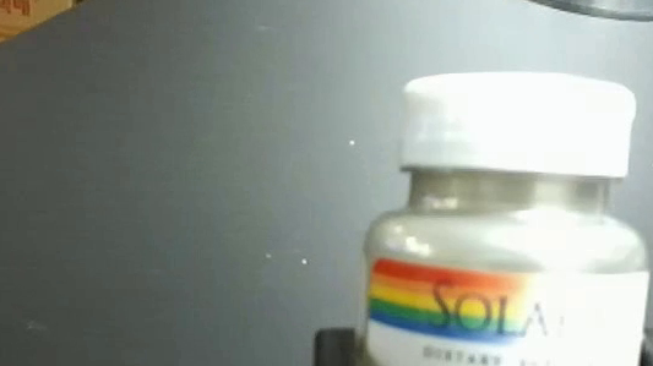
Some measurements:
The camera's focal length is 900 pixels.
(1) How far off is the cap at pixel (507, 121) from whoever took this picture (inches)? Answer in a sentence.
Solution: The distance between the lens and the cap at pixel (507, 121) is 5.5 in.
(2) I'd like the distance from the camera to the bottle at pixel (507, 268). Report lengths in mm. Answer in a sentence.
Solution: The bottle at pixel (507, 268) has a depth from the camera of 137 mm.
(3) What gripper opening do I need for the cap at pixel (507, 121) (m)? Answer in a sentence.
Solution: A grasp on the cap at pixel (507, 121) requires a jaw opening of about 0.016 m.
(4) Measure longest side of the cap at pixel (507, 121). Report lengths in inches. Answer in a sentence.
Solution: Physically, the cap at pixel (507, 121) is about 1.4 in in length.
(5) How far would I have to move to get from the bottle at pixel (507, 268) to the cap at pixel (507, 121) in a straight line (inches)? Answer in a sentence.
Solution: The distance of the bottle at pixel (507, 268) from the cap at pixel (507, 121) is about 0.9 in.
